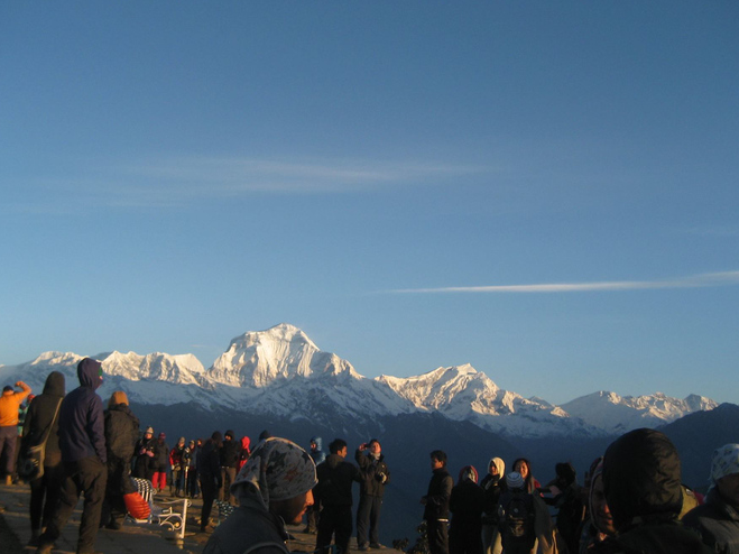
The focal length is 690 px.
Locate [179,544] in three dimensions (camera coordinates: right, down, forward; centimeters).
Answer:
(-257, 363, 933)

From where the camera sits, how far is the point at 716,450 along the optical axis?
14.6ft

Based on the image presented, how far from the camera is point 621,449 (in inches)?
98.0

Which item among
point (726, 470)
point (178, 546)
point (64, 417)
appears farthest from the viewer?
point (178, 546)

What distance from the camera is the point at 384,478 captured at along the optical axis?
12.5m

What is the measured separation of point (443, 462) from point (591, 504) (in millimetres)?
7791

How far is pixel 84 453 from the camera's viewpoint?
7.03 metres

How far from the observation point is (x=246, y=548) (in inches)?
108

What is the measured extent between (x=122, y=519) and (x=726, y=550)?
8.95 metres

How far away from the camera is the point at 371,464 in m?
12.4

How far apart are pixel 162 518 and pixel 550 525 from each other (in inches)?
258

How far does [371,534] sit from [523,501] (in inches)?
234

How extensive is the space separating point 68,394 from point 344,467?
4.37 m

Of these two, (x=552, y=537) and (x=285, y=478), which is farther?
(x=552, y=537)

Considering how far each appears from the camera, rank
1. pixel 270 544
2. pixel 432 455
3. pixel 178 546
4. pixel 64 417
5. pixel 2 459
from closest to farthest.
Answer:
pixel 270 544 < pixel 64 417 < pixel 178 546 < pixel 432 455 < pixel 2 459

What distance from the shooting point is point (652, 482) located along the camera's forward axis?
241 centimetres

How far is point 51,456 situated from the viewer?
26.0 feet

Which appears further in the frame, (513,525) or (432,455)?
(432,455)

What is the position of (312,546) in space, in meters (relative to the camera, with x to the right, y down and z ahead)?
(-1.01, 4.75, 12.13)

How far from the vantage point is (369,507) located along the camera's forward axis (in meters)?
12.6

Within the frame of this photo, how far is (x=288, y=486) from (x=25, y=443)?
6.56 metres

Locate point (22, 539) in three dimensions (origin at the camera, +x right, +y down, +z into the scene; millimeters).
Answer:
(-4142, 3144, 8211)

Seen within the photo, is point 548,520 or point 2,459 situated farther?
point 2,459
